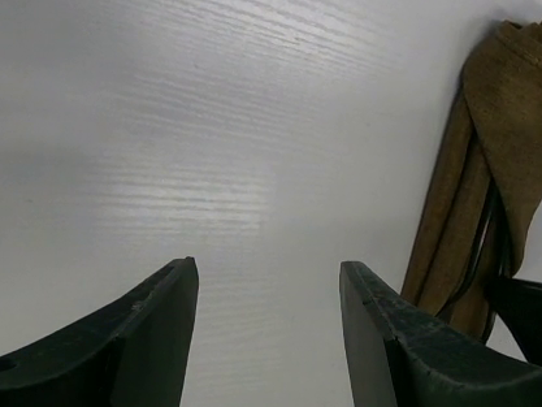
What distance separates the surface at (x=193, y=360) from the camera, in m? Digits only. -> 0.270
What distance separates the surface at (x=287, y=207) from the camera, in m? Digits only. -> 0.262
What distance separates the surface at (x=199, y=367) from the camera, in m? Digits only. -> 0.274
